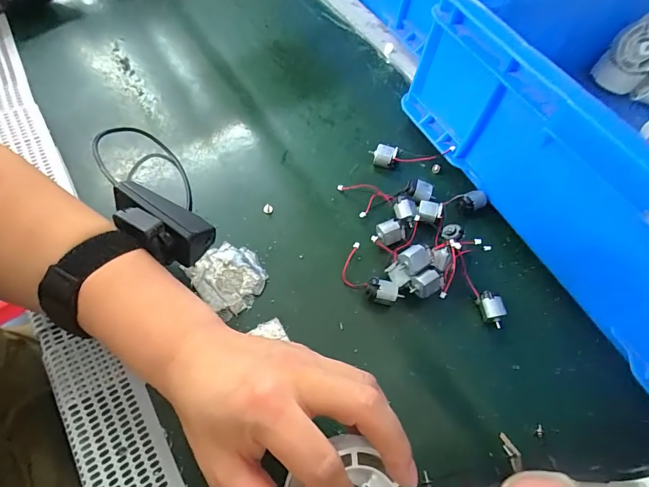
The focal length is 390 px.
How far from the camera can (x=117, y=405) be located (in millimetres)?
257

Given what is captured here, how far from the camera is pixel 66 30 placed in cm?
44.7

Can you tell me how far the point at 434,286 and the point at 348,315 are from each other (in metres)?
0.07

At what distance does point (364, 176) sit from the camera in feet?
1.23

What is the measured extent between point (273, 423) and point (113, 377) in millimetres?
160

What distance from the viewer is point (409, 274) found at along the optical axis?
0.983 ft

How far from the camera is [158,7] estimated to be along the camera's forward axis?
505 mm

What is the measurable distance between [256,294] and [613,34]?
0.49m

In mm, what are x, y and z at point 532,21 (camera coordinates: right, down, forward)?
(215, -229, 400)

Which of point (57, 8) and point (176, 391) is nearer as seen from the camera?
point (176, 391)

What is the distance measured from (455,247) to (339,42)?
1.048 ft

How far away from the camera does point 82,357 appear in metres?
0.27

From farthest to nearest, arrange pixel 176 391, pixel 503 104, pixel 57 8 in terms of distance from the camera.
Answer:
pixel 57 8 > pixel 503 104 > pixel 176 391

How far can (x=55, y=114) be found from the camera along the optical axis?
0.38 meters

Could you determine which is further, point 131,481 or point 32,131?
point 32,131

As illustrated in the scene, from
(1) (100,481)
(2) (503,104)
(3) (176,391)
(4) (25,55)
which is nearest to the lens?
(3) (176,391)

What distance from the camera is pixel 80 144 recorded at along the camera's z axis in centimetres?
36.3

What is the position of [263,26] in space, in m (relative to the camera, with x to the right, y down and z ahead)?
(-0.078, -0.280, 0.500)

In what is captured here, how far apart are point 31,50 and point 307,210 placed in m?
0.36

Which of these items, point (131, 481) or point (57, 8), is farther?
point (57, 8)

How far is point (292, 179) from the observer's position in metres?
0.38

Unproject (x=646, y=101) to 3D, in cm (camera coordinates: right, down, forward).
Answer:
(37.4, -16.4, 45.0)

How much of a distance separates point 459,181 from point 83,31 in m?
0.46
